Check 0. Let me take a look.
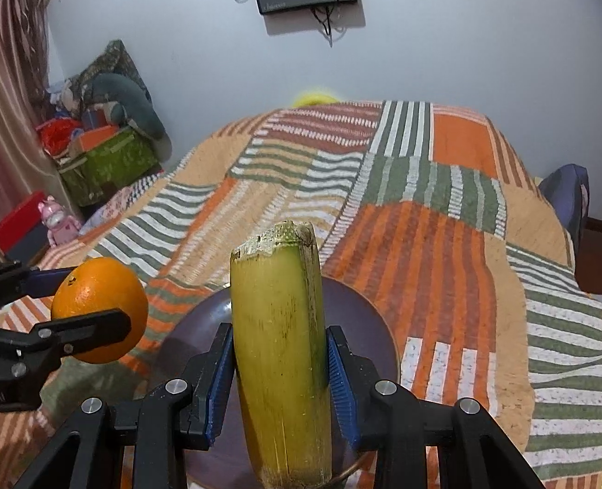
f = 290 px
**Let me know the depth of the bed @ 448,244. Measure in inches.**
11.6 inches

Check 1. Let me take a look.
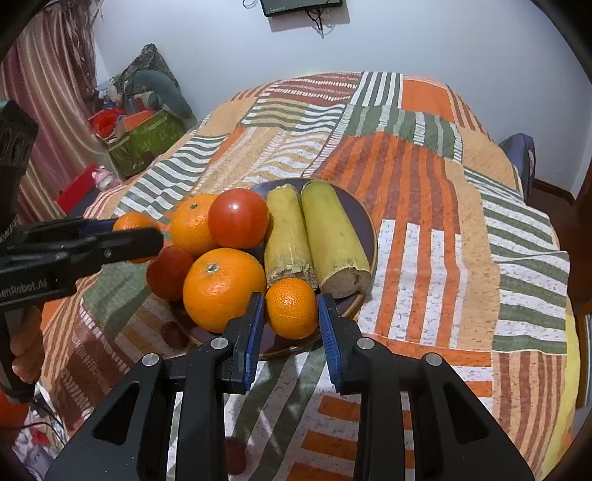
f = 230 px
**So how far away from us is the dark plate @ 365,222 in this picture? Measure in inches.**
7.1 inches

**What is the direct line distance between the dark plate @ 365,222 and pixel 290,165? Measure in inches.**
6.3 inches

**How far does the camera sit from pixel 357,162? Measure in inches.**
10.7 inches

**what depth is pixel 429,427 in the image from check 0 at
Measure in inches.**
2.3 inches

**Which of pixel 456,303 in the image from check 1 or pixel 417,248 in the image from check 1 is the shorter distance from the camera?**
Pixel 456,303 in the image from check 1

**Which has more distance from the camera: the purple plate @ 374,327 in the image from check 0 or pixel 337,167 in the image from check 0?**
Pixel 337,167 in the image from check 0

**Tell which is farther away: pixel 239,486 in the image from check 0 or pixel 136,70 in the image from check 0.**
Pixel 136,70 in the image from check 0

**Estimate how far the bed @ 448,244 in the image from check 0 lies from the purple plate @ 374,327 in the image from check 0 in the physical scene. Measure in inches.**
6.3 inches

